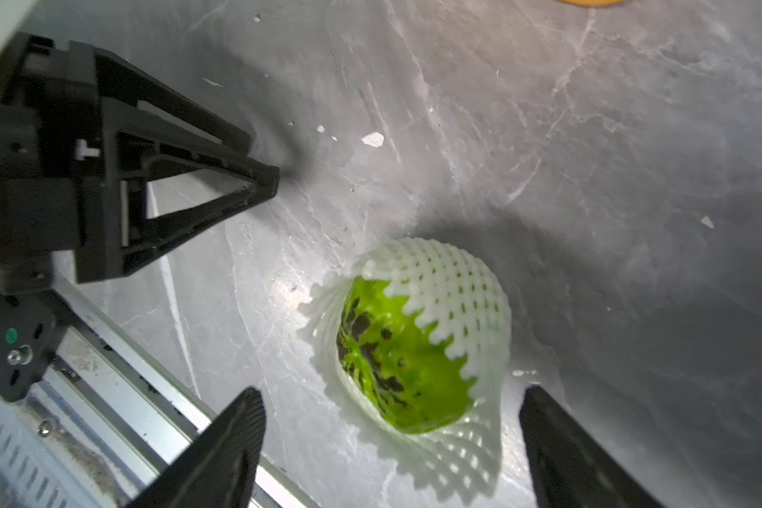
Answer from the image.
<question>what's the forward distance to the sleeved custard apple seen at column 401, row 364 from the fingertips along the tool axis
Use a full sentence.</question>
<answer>The forward offset of the sleeved custard apple seen at column 401, row 364 from the gripper's fingertips along the tool axis is 1.8 cm.</answer>
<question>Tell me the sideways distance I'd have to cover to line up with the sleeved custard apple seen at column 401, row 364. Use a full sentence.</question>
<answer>The left/right gap between the gripper fingers and the sleeved custard apple seen at column 401, row 364 measures 0.6 cm right.</answer>
